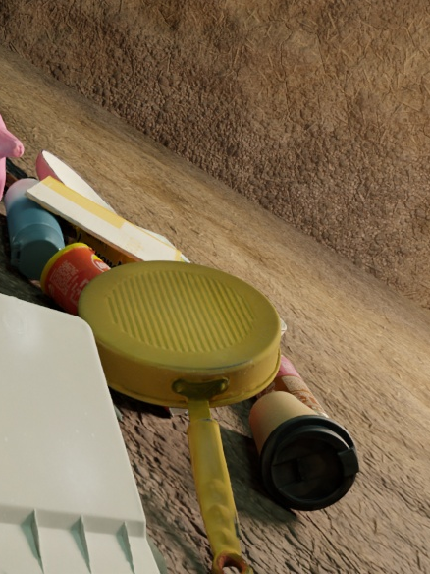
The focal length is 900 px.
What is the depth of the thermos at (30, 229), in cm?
109.5
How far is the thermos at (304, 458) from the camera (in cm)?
88.5
